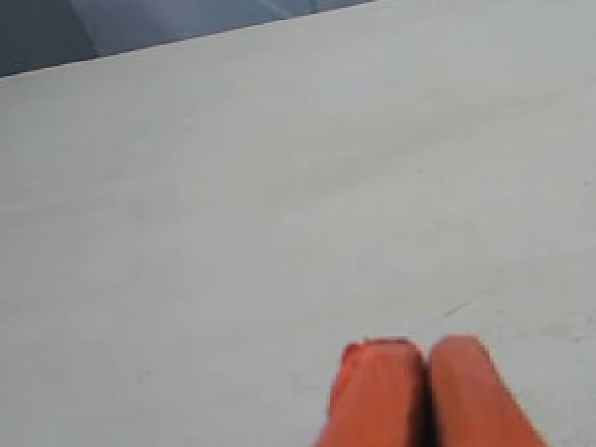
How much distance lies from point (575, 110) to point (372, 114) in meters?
0.123

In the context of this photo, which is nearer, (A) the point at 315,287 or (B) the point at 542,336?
(B) the point at 542,336

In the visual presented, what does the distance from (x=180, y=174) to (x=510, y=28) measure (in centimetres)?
23.2

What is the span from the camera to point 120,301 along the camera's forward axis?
1.592 ft

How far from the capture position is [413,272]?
439mm

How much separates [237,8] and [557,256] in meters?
0.465

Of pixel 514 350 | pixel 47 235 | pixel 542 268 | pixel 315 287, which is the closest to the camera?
pixel 514 350

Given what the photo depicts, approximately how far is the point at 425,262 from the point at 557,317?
0.246ft

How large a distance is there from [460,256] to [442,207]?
4.1 cm

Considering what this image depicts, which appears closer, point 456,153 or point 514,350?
point 514,350

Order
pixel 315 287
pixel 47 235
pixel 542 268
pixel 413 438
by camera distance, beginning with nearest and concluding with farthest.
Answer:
pixel 413 438 → pixel 542 268 → pixel 315 287 → pixel 47 235

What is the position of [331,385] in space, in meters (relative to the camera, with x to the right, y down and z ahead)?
(0.014, 0.066, 0.397)

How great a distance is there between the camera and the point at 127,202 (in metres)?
0.562

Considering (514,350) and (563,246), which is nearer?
(514,350)

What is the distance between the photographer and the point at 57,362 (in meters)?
0.461

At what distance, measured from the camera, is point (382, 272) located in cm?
44.6

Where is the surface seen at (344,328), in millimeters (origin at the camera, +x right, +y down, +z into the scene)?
(21, 46, 423)

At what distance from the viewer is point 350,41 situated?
2.157 ft

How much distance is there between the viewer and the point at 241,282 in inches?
18.54

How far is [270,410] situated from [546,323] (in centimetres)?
11.7

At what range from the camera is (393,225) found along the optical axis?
47.2cm

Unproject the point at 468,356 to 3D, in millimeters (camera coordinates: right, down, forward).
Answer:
(20, 15, 111)

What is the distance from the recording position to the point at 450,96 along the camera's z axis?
22.07 inches
